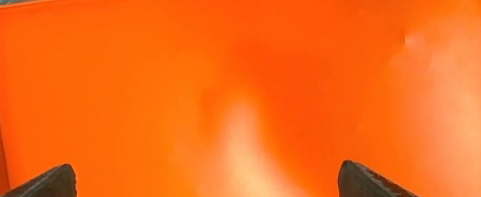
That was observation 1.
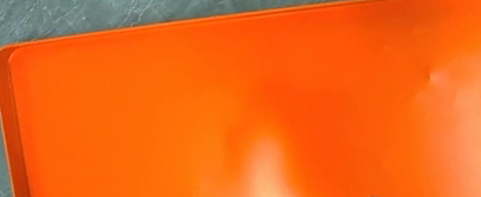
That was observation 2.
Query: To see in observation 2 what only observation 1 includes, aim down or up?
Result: Down.
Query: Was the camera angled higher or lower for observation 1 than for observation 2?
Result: Lower.
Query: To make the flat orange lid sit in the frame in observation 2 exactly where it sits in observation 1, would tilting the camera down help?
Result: Yes.
